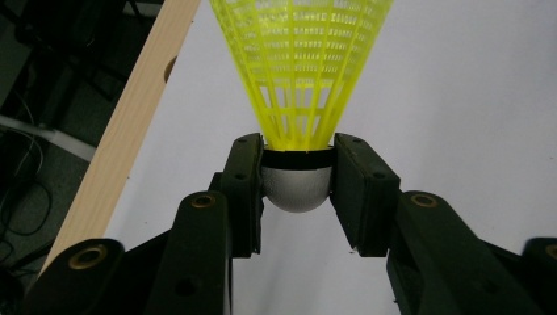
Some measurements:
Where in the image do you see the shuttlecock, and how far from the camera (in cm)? (298, 79), 7 cm
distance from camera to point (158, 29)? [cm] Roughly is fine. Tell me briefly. The depth is 40 cm.
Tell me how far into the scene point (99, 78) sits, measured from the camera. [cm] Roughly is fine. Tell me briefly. It's 139 cm away.
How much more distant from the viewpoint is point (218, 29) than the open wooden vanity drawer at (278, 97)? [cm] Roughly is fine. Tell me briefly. I can't see the open wooden vanity drawer here.
